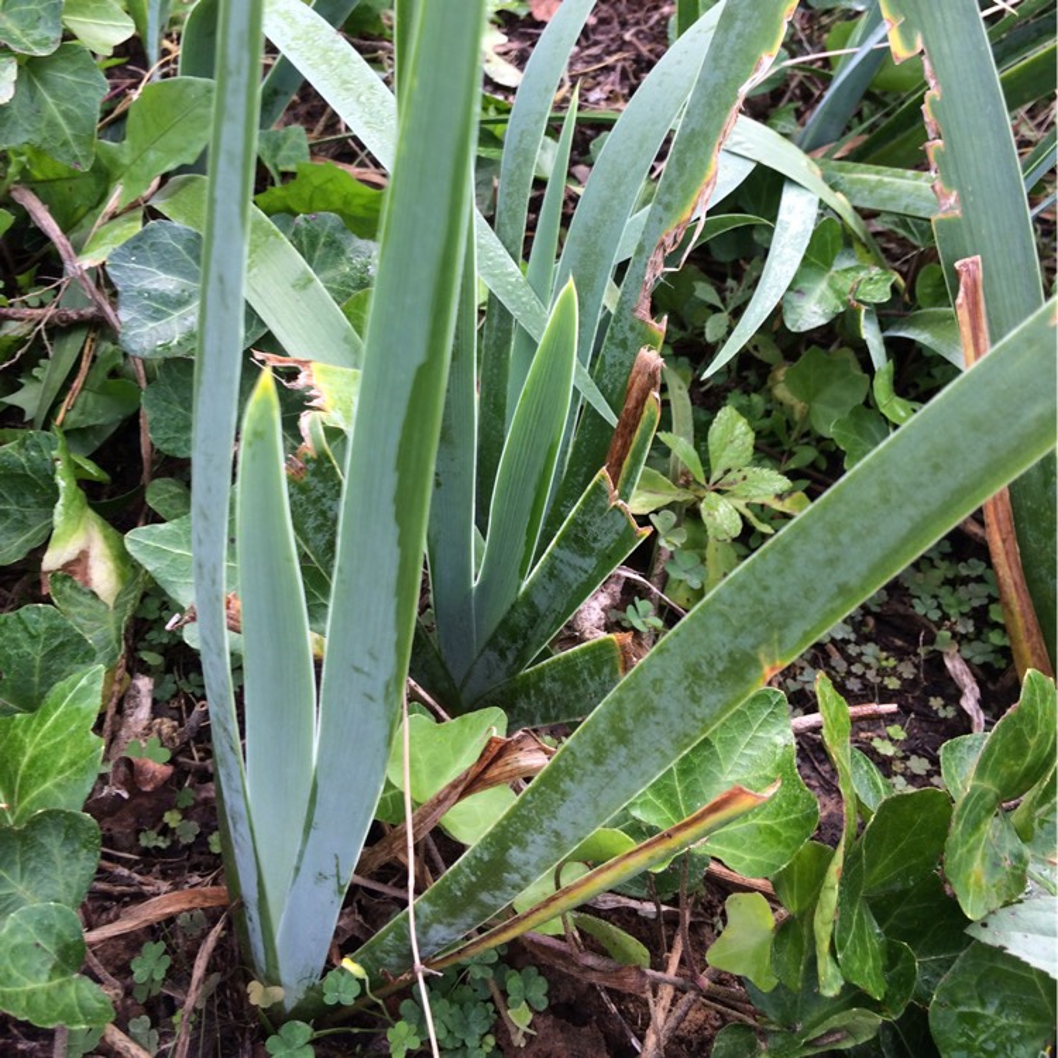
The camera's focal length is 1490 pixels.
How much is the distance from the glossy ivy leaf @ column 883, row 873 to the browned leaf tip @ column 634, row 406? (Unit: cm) Around 19.1 centimetres, point to point.
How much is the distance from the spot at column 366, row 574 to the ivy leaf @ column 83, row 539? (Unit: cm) Around 26.9 centimetres, point to point.
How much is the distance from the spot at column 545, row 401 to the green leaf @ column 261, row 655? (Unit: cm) Around 15.5 centimetres, point to point.
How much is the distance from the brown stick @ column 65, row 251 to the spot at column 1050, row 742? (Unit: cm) Around 47.5 centimetres, point to point.
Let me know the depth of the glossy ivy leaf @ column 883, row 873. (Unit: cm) It's roughly 53.1 centimetres from the lens.
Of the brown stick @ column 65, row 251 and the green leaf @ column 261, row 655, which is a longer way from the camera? It would be the brown stick.
